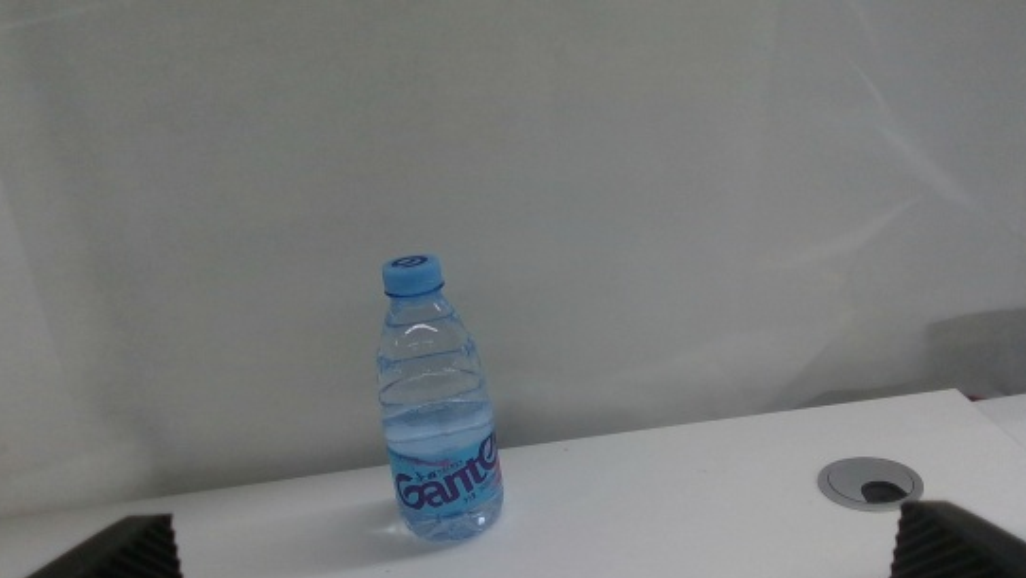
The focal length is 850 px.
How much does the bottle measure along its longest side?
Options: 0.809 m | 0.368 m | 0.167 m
0.167 m
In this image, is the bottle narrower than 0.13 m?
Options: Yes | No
Yes
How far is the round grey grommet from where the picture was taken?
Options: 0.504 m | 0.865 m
0.504 m
